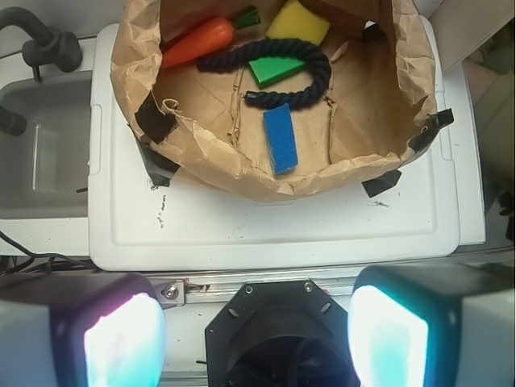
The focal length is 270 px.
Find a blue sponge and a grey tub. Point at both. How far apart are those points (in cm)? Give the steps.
Blue sponge: at (280, 137), depth ≈ 27.8 cm
Grey tub: at (40, 144), depth ≈ 33.2 cm
Gap in the image plane ≈ 30.6 cm
Depth gap = 33.2 − 27.8 = 5.4 cm
Total distance = √(gap in the image plane² + depth gap²) = √(30.6² + 5.4²) = 31.1 cm
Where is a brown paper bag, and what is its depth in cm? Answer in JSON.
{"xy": [193, 157], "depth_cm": 18.0}
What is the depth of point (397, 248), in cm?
28.5
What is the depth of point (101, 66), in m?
0.309
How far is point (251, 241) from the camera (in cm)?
28.9
